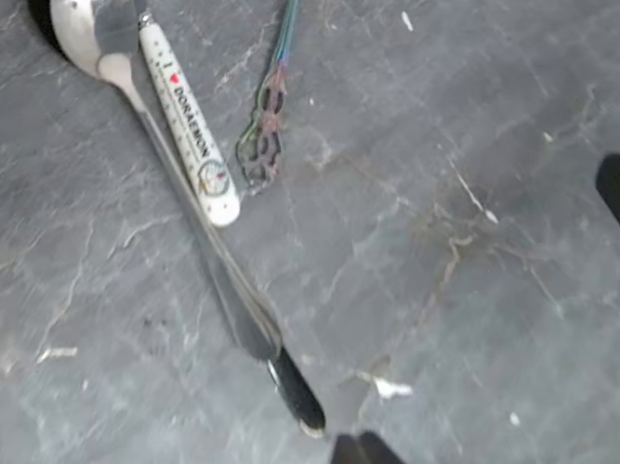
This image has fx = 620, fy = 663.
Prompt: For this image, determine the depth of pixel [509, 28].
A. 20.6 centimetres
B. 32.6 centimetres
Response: B

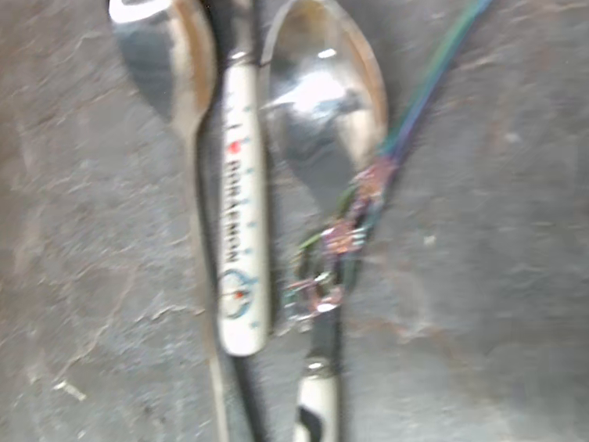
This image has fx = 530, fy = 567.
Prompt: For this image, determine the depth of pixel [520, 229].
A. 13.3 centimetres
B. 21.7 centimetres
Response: A

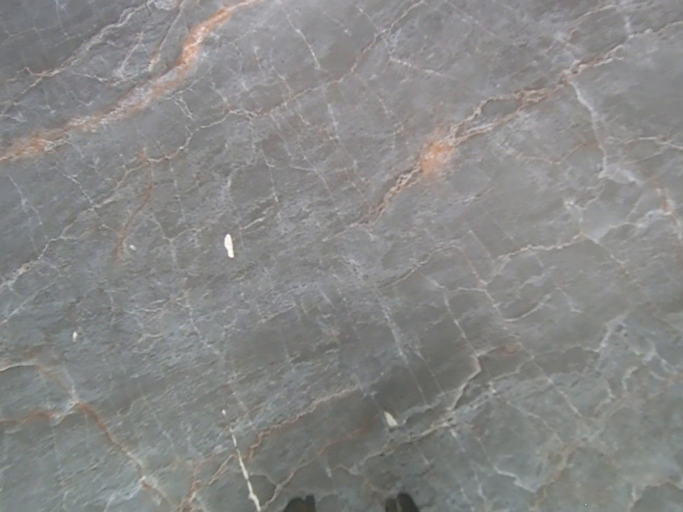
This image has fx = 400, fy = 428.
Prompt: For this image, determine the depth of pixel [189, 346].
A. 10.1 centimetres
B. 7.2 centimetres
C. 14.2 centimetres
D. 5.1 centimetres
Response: C

